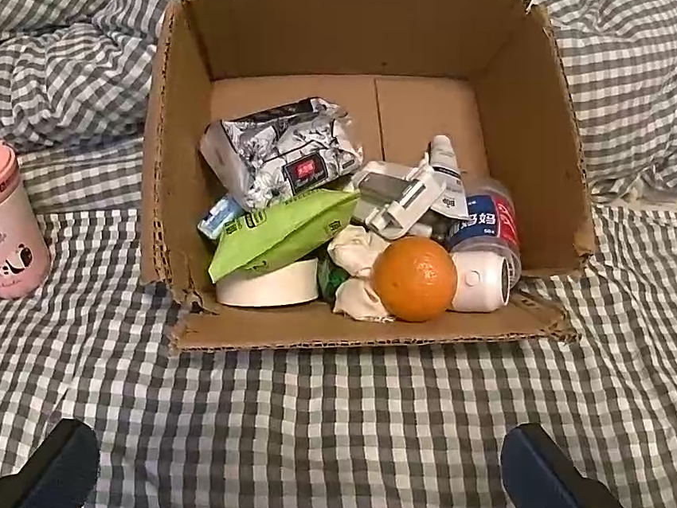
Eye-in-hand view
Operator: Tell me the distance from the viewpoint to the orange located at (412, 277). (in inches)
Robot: about 11.9 inches
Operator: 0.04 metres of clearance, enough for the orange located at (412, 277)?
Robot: no
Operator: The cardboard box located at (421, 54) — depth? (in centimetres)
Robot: about 41.1 centimetres
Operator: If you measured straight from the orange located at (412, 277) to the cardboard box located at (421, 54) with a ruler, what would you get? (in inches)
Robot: about 9.4 inches
